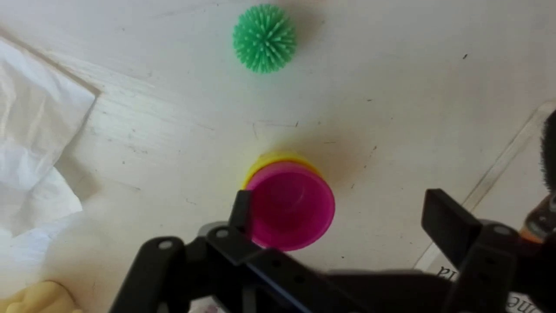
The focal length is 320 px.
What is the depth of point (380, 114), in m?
0.237
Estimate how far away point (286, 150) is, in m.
0.240
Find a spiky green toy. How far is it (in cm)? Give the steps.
Pixel: (263, 31)
Opposite edges: (233, 43), (294, 34)
Span in pixels = √((294 − 233)² + (43 − 34)²) = 62 px
Physical span ≈ 3.7 cm
Depth = focal length × physical span / span in pixels = 320 × 3.7 / 62 = 19.1 cm
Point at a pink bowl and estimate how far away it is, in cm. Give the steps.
Pixel: (292, 197)
Opposite edges: (286, 162), (296, 249)
Span in pixels = √((296 − 286)² + (249 − 162)²) = 88 px
Physical span ≈ 5.8 cm
Depth = focal length × physical span / span in pixels = 320 × 5.8 / 88 = 21.1 cm
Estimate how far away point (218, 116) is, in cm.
22.6
